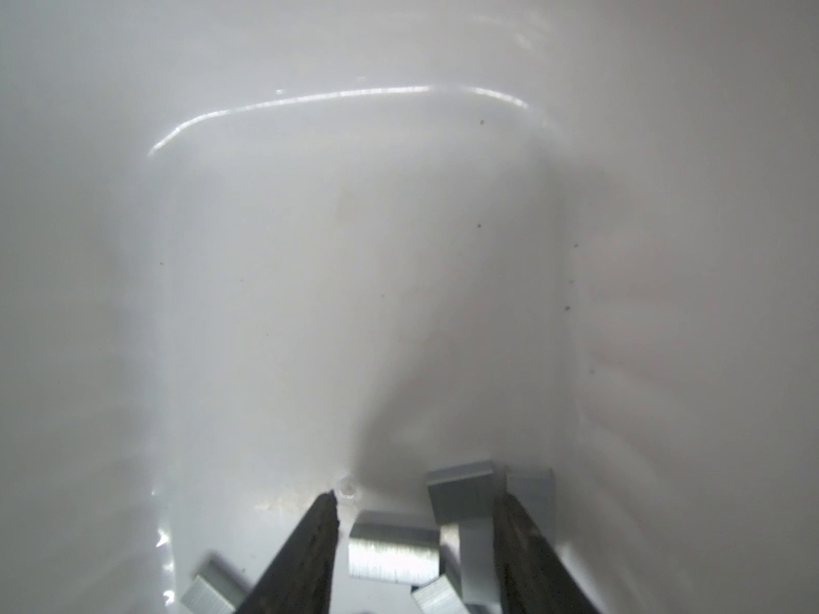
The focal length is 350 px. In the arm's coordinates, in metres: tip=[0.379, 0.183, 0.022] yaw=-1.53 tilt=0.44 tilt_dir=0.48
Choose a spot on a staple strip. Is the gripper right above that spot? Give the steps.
Staple strip: pixel (391, 552)
Where the gripper would land: (413, 489)
Offset right in the picture ≈ -0.006 m
Offset up in the picture ≈ -0.017 m
Picture right, in the arm's axes = (cos(yaw), sin(yaw)) = (cos(-1.53), sin(-1.53)) = (0.041, -0.999)
Picture up, in the arm's axes = (-sin(yaw), cos(yaw)) = (0.999, 0.041)
Move = offset right × picture right + offset up × picture up = -0.006 × (0.041, -0.999) + (-0.017) × (0.999, 0.041) = (-0.017, 0.005) m
New position = tip + move = (0.379, 0.183) + (-0.017, 0.005) = (0.362, 0.188) m
Length of the move = √((-0.017)² + 0.005²) = 0.018 m
Lined up (within 0.02 m)? 0.018 < 0.02, so yes
